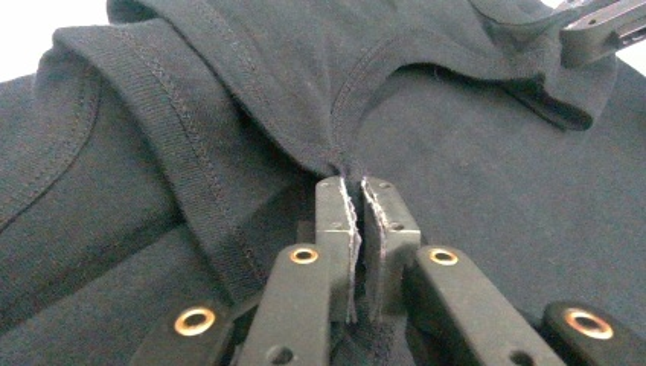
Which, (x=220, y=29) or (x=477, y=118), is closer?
(x=220, y=29)

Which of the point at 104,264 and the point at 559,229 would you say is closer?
the point at 104,264

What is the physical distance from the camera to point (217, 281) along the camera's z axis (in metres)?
0.092

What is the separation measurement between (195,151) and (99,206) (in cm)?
4.3

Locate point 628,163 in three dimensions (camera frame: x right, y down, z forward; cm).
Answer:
(17.8, -1.1, 19.1)

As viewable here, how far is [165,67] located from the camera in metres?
0.092

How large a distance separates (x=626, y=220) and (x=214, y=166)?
0.672 ft

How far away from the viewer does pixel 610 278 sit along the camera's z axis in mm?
152

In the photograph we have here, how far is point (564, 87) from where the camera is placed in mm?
195

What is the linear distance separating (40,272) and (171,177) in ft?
0.170

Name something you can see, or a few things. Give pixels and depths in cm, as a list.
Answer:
- shirt [229,98]: 9.4 cm

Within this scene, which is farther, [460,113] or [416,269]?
[460,113]

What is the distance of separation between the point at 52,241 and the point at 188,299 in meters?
0.044

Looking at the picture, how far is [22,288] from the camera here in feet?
0.308

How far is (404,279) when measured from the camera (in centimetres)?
7.5

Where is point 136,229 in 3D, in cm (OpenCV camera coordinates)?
(-6.1, 1.5, 10.7)

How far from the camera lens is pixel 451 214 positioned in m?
0.136

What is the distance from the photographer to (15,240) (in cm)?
9.5
